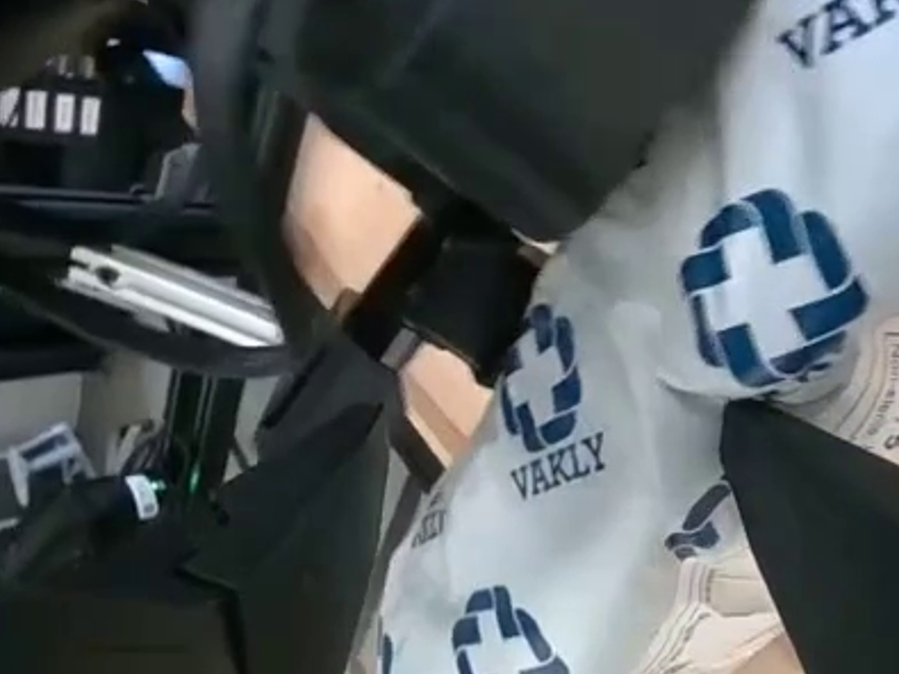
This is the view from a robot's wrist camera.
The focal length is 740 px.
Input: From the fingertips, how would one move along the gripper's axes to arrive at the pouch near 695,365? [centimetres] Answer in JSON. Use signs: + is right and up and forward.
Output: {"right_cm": 1.4, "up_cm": 1.5, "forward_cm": -0.3}
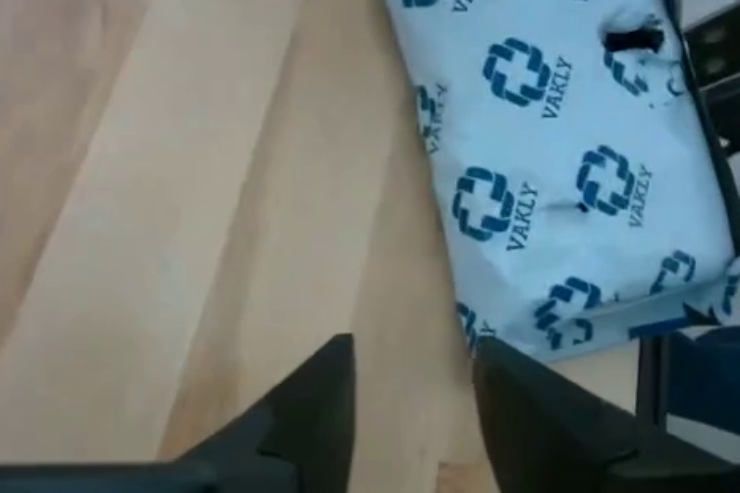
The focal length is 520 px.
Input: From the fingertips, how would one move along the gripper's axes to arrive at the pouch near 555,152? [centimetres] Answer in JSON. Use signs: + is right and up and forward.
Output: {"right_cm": 5.5, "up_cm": 3.2, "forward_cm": 8.7}
